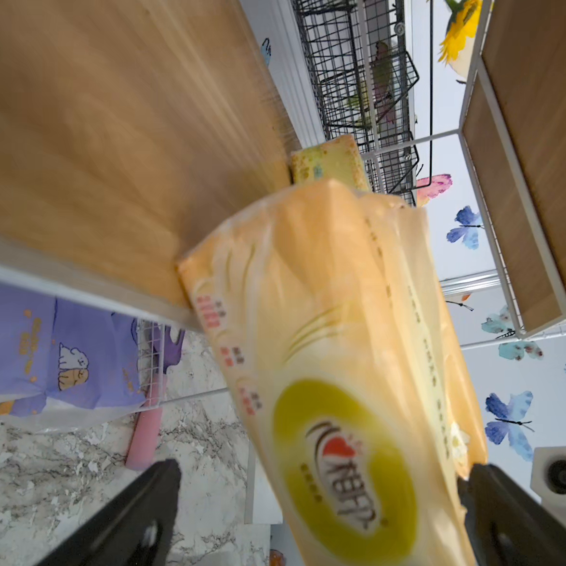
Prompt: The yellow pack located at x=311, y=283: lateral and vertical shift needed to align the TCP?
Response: left by 0.1 in; up by 2.2 in

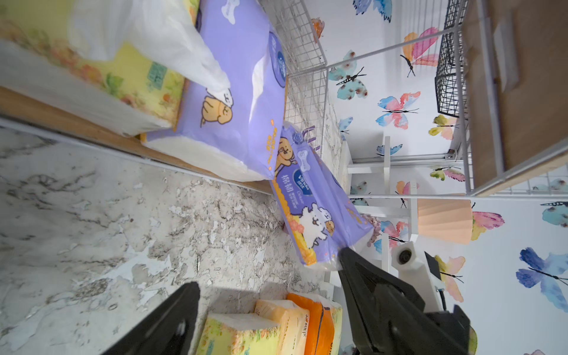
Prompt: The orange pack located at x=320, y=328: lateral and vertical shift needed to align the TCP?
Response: right by 2.2 in; down by 10.2 in

